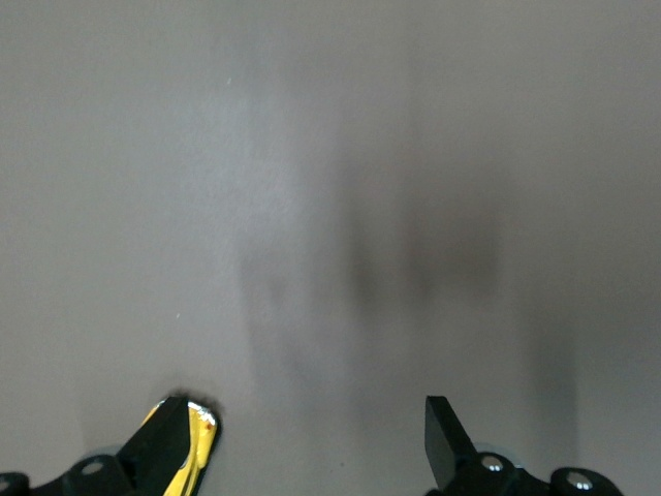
What's the range from the camera to the spot at (198, 447)? Around 25.6 cm
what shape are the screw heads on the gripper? round
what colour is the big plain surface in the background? grey
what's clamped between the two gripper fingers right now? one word nothing
Please report the distance between the lens and the point at (412, 293). Around 26.0 cm
Estimate the distance from the camera to the point at (136, 397). Around 26.1 cm
